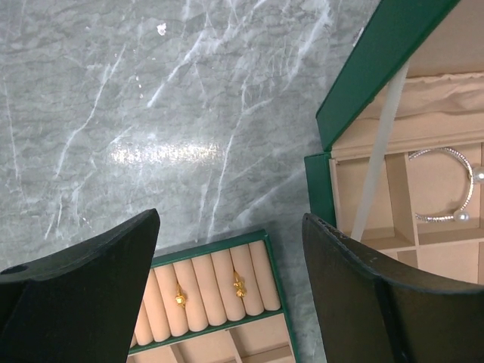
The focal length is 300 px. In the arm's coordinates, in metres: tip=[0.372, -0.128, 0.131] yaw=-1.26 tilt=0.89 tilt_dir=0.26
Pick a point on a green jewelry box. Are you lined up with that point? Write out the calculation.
Green jewelry box: pixel (259, 336)
Going straight down, the gripper lands at: (227, 203)
Error right in the image ≈ 0.030 m
Error up in the image ≈ -0.122 m
Image right, in the arm's axes = (cos(yaw), sin(yaw)) = (cos(-1.26), sin(-1.26)) = (0.306, -0.952)
Image up, in the arm's axes = (-sin(yaw), cos(yaw)) = (0.952, 0.306)
Move = error right × image right + error up × image up = 0.030 × (0.306, -0.952) + (-0.122) × (0.952, 0.306) = (-0.107, -0.066) m
New position = tip + move = (0.372, -0.128) + (-0.107, -0.066) = (0.265, -0.194) m
Distance to move = √((-0.107)² + (-0.066)²) = 0.126 m
Lined up (within 0.02 m)? 0.126 ≥ 0.02, so no
